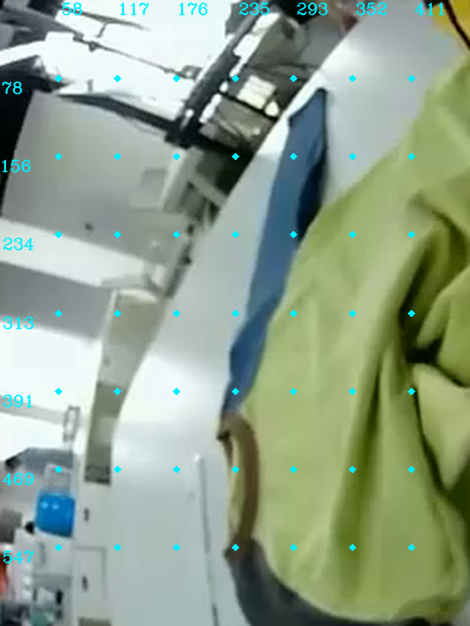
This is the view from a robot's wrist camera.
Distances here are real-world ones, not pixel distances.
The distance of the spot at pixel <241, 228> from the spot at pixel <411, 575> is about 495 mm.
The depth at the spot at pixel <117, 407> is 2875 mm.
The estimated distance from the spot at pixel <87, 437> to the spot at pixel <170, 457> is 2194 mm.
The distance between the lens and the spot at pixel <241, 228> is 578 mm.
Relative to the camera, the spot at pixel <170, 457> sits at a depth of 545 mm.
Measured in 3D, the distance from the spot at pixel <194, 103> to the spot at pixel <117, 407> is 2510 mm.
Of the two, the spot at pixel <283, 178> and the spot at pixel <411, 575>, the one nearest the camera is the spot at pixel <411, 575>.
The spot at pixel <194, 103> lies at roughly 715 mm from the camera.
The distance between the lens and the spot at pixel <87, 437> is 2485 mm.
